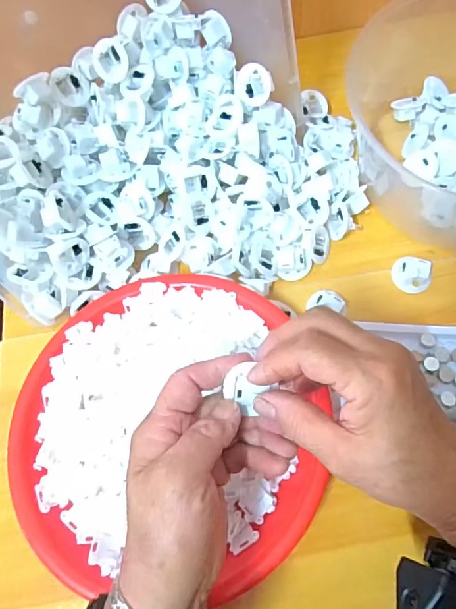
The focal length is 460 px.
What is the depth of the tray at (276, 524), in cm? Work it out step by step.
Endpoints: (211, 275), (211, 607)
Actual size ≈ 24.7 cm
Apparent size = 607 − 275 = 332 px
Depth = focal length × actual size / apparent size = 460 × 24.7 / 332 = 34.2 cm
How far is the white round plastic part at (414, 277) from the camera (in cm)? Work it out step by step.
Endpoints: (390, 275), (431, 275)
Actual size ≈ 3.4 cm
Apparent size = 431 − 390 = 41 px
Depth = focal length × actual size / apparent size = 460 × 3.4 / 41 = 38.1 cm
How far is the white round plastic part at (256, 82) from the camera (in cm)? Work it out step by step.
Endpoints: (254, 62), (254, 107)
Actual size ≈ 3.9 cm
Apparent size = 107 − 62 = 45 px
Depth = focal length × actual size / apparent size = 460 × 3.9 / 45 = 39.9 cm
